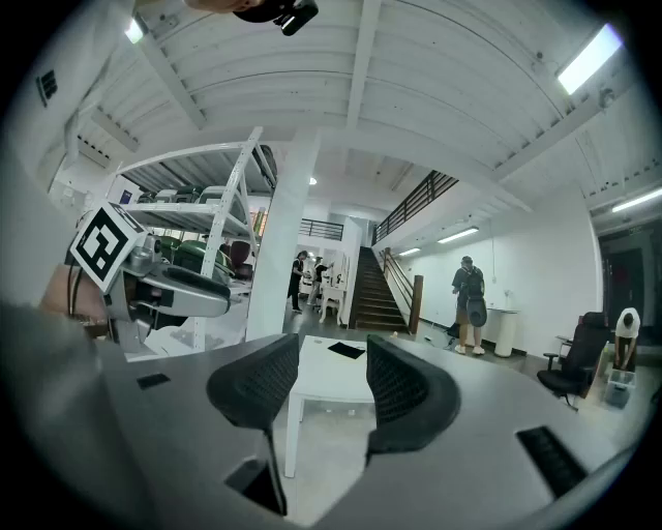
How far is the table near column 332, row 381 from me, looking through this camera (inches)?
In camera coordinates, the table near column 332, row 381 has a depth of 22 in.
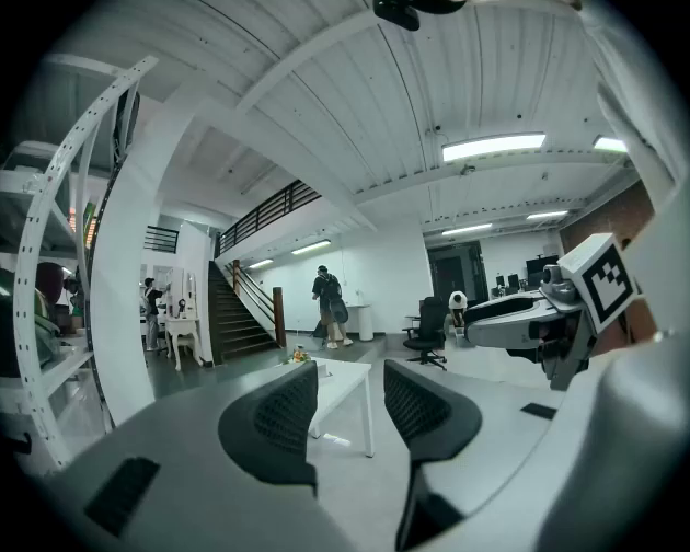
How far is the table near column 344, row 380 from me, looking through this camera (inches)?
In camera coordinates, the table near column 344, row 380 has a depth of 30 in.
